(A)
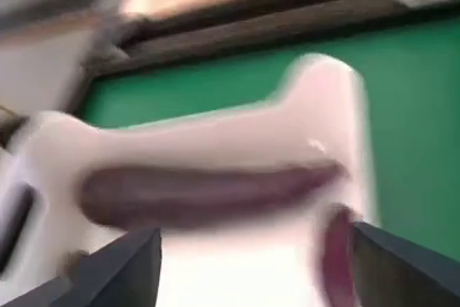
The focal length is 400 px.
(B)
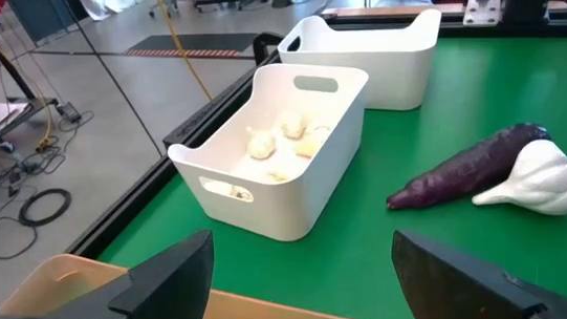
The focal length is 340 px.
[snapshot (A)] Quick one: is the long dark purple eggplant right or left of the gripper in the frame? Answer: left
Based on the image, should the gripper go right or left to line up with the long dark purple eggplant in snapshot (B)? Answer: right
